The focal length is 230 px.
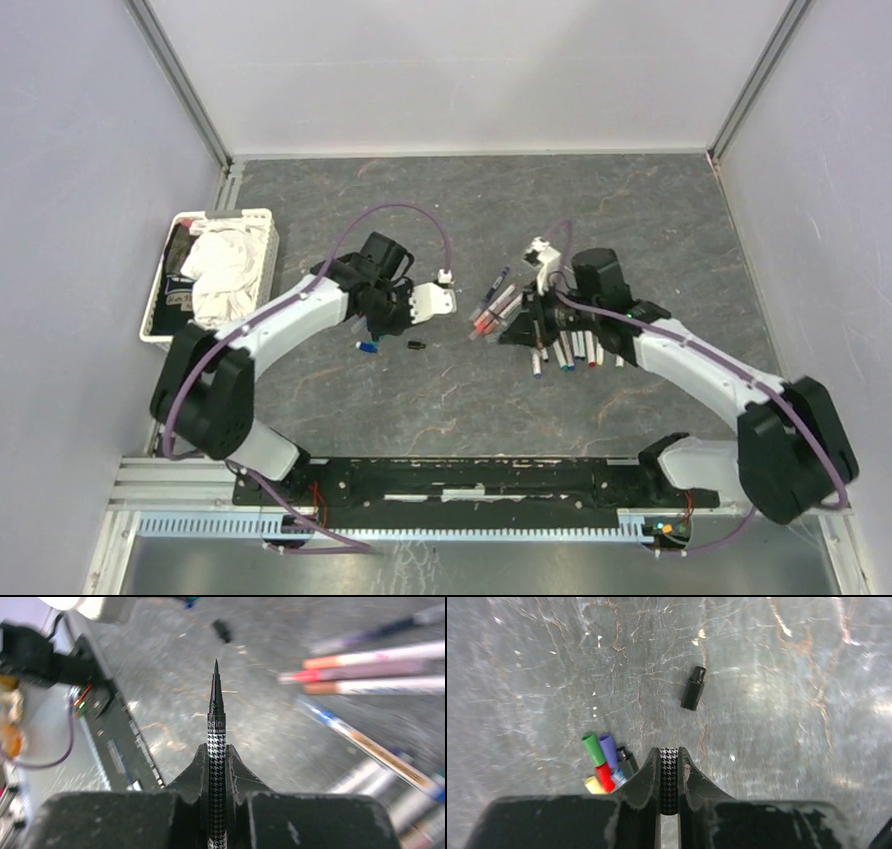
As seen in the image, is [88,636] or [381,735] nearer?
[381,735]

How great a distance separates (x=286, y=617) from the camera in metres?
0.250

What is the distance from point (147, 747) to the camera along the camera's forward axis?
362 millimetres

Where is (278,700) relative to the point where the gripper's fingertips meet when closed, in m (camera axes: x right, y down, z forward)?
(0.065, -0.042, 0.100)

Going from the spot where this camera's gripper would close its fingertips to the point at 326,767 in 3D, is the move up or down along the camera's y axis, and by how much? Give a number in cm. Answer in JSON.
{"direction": "down", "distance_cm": 2.6}

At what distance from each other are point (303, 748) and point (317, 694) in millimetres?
57

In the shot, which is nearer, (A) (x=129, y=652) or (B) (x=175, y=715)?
(B) (x=175, y=715)

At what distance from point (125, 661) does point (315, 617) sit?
0.322 m

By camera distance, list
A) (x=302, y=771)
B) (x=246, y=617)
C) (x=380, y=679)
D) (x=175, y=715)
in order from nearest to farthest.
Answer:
(x=380, y=679) < (x=302, y=771) < (x=246, y=617) < (x=175, y=715)

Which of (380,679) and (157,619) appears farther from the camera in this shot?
(157,619)

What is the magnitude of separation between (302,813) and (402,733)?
211mm

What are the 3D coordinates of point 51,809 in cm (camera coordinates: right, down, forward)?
(-2.5, 1.3, 3.3)

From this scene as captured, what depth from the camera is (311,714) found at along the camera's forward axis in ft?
0.751

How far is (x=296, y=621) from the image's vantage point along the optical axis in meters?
0.244

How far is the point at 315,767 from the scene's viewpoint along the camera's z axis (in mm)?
224

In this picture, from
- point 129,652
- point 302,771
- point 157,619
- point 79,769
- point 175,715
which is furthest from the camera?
point 79,769

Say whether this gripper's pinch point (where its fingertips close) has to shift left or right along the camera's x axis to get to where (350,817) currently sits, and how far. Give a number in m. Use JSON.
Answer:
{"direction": "right", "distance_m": 0.020}

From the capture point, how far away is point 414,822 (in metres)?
0.178

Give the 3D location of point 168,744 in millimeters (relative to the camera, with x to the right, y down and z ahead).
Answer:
(-78, 31, 337)

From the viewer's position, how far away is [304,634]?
0.781ft

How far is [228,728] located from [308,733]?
9.5cm

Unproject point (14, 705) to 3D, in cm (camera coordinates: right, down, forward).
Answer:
(-61.5, -5.6, 66.8)

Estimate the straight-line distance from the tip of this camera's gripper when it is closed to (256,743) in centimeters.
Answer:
11.9

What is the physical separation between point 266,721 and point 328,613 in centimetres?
12.6

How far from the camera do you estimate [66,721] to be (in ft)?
1.700

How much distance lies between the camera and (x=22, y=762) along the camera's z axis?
651mm

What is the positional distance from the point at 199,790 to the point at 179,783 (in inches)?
0.44
